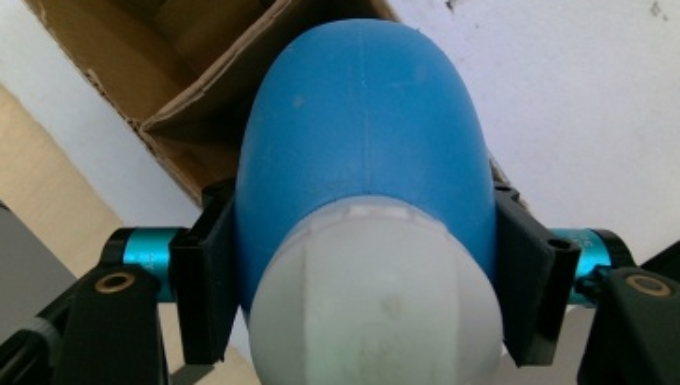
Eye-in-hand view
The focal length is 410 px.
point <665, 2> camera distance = 30 centimeters
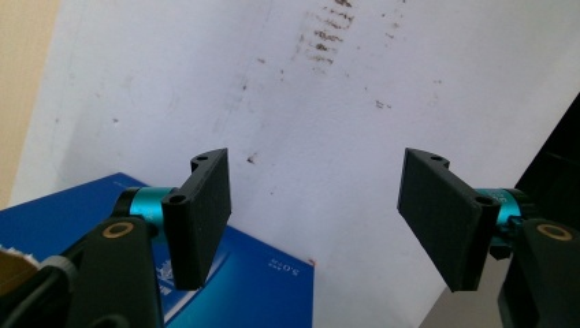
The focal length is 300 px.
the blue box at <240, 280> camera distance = 26 centimeters
